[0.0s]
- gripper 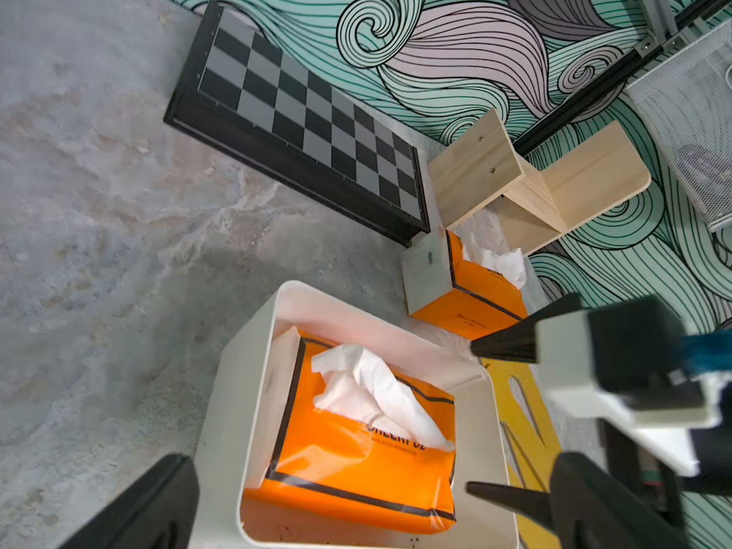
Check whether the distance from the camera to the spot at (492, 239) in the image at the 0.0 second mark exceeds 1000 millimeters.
No.
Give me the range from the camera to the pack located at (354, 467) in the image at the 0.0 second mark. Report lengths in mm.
238 millimeters.
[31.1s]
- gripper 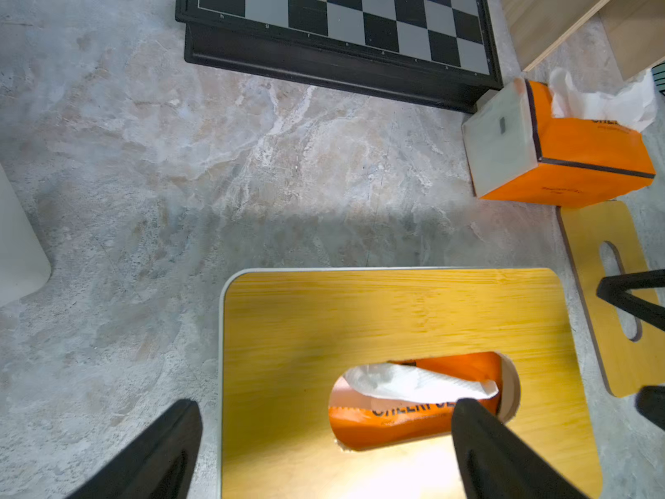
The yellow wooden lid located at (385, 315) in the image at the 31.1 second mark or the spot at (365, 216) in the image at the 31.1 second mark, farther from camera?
The spot at (365, 216) in the image at the 31.1 second mark.
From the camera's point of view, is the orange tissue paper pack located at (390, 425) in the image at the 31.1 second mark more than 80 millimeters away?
Yes.
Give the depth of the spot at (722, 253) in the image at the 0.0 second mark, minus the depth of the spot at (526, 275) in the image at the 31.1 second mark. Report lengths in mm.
415 millimeters.
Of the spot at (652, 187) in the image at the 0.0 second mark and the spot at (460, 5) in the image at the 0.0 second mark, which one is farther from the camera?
The spot at (652, 187) in the image at the 0.0 second mark.
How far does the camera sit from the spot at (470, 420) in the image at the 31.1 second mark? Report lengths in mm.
84 millimeters.
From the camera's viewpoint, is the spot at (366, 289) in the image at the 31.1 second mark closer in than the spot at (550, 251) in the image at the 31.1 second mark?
Yes.
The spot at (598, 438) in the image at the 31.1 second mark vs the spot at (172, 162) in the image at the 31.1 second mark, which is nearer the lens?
The spot at (172, 162) in the image at the 31.1 second mark.
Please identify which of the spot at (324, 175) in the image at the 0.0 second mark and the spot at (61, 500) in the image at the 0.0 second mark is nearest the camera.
The spot at (61, 500) in the image at the 0.0 second mark.
